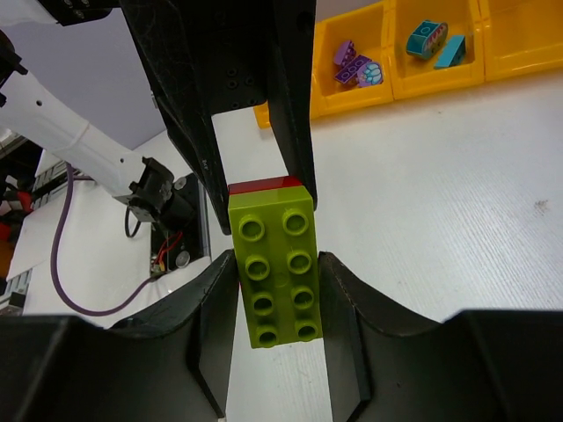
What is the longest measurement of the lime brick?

70 mm

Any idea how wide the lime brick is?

31 mm

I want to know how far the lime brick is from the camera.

138 mm

